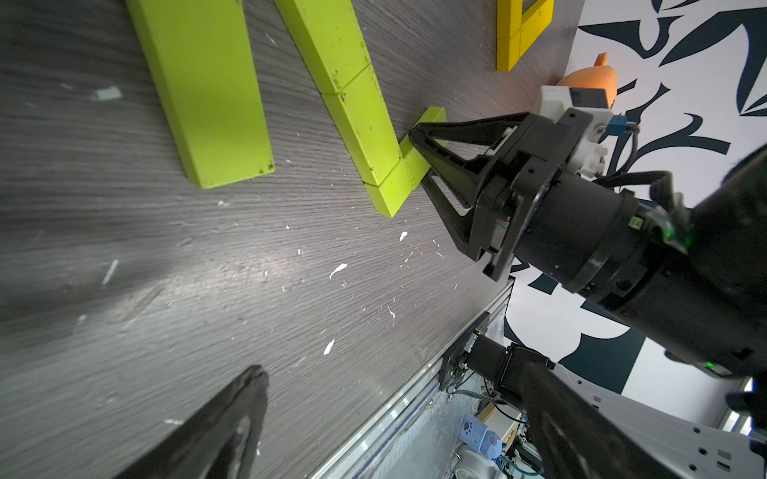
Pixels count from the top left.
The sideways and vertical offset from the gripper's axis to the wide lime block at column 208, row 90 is 3in to the left and 3in up.
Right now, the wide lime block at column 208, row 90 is 5in from the gripper tips.
